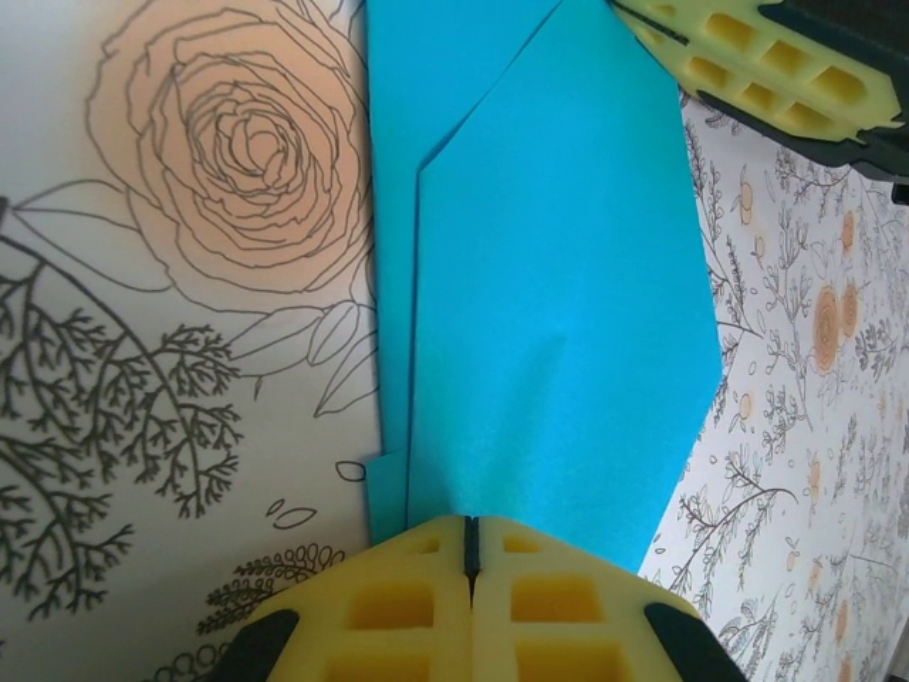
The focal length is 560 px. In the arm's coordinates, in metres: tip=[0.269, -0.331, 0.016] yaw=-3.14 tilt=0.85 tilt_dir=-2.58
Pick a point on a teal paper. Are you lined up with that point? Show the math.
Teal paper: pixel (567, 327)
Where the gripper would land, going straight down: (452, 537)
Offset right in the image ≈ 0.028 m
Offset up in the image ≈ 0.036 m
Image right, in the arm's axes = (cos(yaw), sin(yaw)) = (cos(-3.14), sin(-3.14)) = (-1.000, -0.002)
Image up, in the arm's axes = (-sin(yaw), cos(yaw)) = (0.002, -1.000)
Move = offset right × image right + offset up × image up = 0.028 × (-1.000, -0.002) + 0.036 × (0.002, -1.000) = (-0.028, -0.036) m
Target = tip + move = (0.269, -0.331) + (-0.028, -0.036) = (0.241, -0.367) m
Distance to move = √((-0.028)² + (-0.036)²) = 0.046 m
Lined up (within 0.02 m)? 0.046 ≥ 0.02, so no
